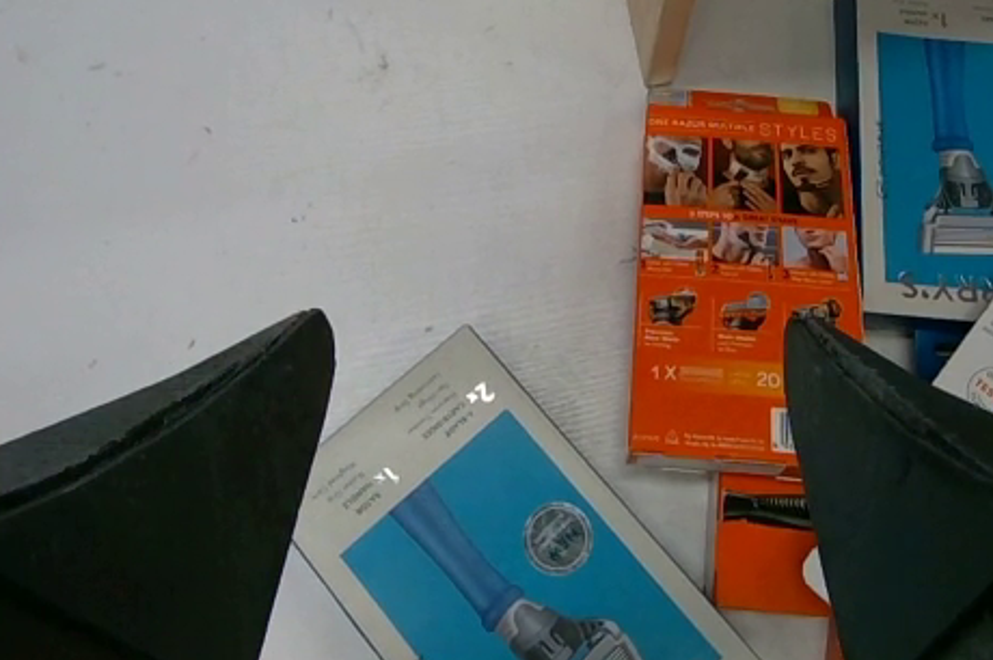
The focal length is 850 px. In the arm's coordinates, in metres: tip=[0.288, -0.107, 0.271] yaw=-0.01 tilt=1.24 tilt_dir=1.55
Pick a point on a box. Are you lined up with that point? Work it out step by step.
Box: at (510, 589)
Where the gripper would land if lowered straight down: (561, 454)
Error right in the picture ≈ -0.019 m
Error up in the picture ≈ -0.054 m
Picture right, in the arm's axes = (cos(yaw), sin(yaw)) = (cos(-0.01), sin(-0.01)) = (1.000, -0.010)
Picture up, in the arm's axes = (-sin(yaw), cos(yaw)) = (0.010, 1.000)
Move = error right · picture right + error up · picture up = -0.019 · (1.000, -0.010) + (-0.054) · (0.010, 1.000) = (-0.020, -0.054) m
New position = tip + move = (0.288, -0.107) + (-0.020, -0.054) = (0.268, -0.161) m
Length of the move = √((-0.020)² + (-0.054)²) = 0.058 m
Lined up (within 0.02 m)? 0.058 ≥ 0.02, so no
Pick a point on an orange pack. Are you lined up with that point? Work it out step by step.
Orange pack: at (750, 238)
Where the gripper would land if lowered straight down: (561, 454)
Error right in the picture ≈ 0.083 m
Error up in the picture ≈ 0.096 m
Picture right, in the arm's axes = (cos(yaw), sin(yaw)) = (cos(-0.01), sin(-0.01)) = (1.000, -0.010)
Picture up, in the arm's axes = (-sin(yaw), cos(yaw)) = (0.010, 1.000)
Move = error right · picture right + error up · picture up = 0.083 · (1.000, -0.010) + 0.096 · (0.010, 1.000) = (0.084, 0.095) m
New position = tip + move = (0.288, -0.107) + (0.084, 0.095) = (0.372, -0.012) m
Length of the move = √(0.084² + 0.095²) = 0.127 m
Lined up (within 0.02 m)? 0.127 ≥ 0.02, so no
